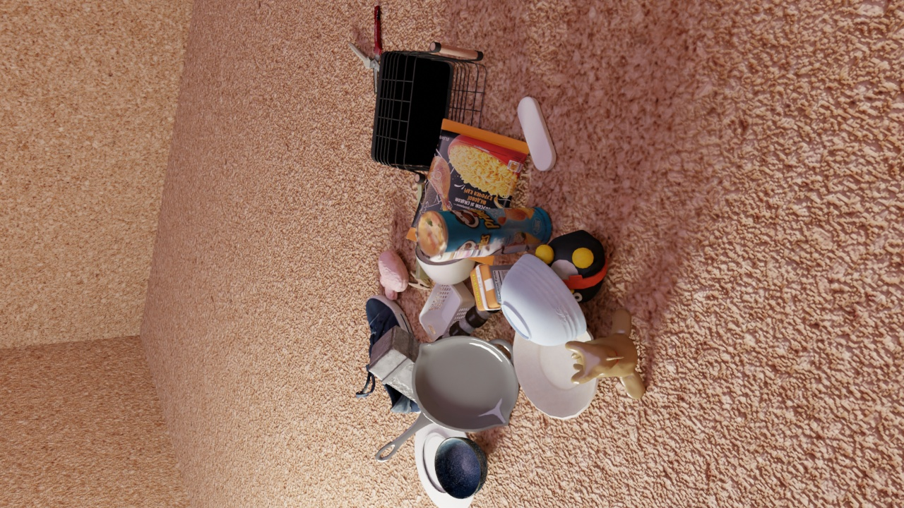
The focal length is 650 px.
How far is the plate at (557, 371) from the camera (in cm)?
105.8
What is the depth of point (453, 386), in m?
1.18
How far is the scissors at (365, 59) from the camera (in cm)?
150.3
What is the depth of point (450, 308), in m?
1.24
